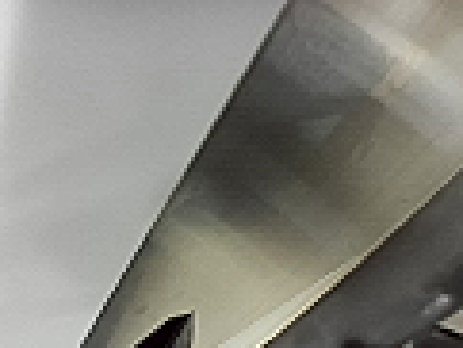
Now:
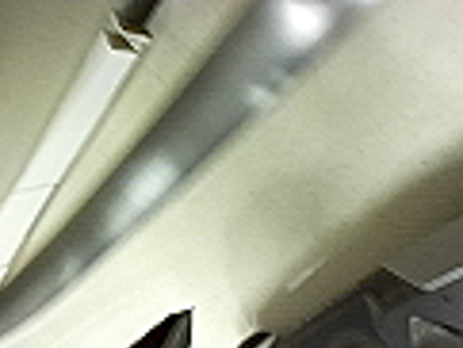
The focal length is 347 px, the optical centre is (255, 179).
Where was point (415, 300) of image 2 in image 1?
out of view
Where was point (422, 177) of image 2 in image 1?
out of view
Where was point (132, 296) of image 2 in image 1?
out of view
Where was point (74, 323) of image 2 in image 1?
out of view
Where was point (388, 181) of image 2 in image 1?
out of view
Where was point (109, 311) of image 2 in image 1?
out of view
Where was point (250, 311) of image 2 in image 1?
out of view
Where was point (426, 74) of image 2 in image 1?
out of view
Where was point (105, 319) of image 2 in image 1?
out of view
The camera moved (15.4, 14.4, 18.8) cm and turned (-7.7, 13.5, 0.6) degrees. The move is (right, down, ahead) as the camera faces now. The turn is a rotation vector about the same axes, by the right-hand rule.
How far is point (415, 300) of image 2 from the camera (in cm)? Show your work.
In image 1: out of view, so can't triangulate
Estimated depth ≈ 37.6 cm
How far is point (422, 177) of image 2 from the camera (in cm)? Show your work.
In image 1: out of view, so can't triangulate
Estimated depth ≈ 59.8 cm
